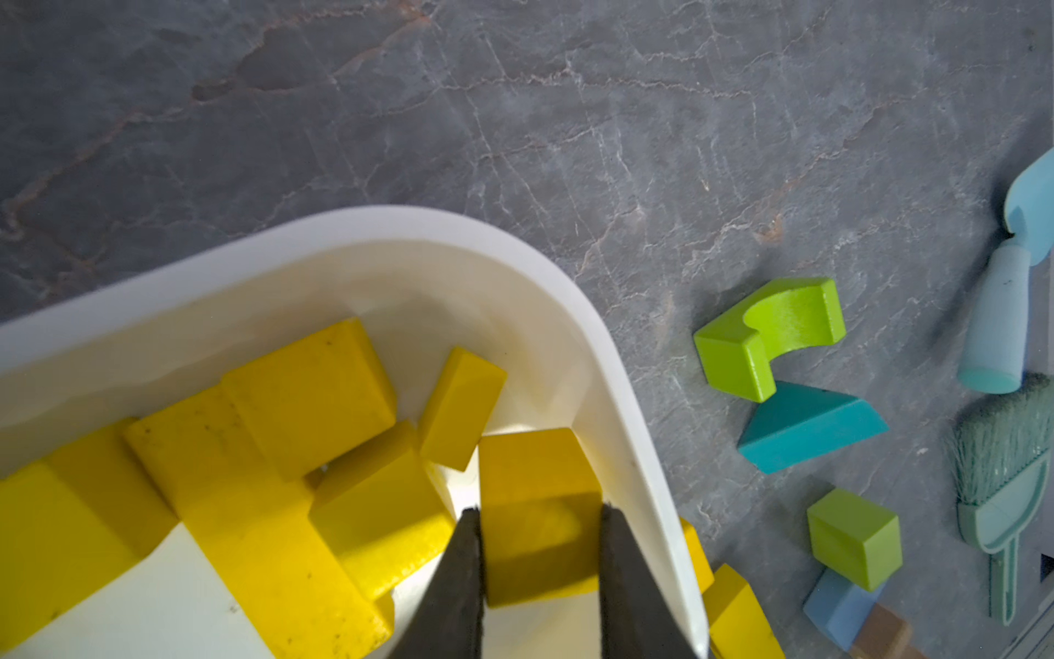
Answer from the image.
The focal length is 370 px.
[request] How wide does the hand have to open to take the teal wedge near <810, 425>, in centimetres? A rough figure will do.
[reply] About 4 centimetres.
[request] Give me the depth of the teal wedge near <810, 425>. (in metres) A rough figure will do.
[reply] That's 0.17 metres.
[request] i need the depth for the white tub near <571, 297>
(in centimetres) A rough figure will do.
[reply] 8 centimetres.
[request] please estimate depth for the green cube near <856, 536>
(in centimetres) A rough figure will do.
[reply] The camera is 19 centimetres from the green cube near <856, 536>.
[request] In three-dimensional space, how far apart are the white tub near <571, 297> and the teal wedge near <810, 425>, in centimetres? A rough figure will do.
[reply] Close to 16 centimetres.
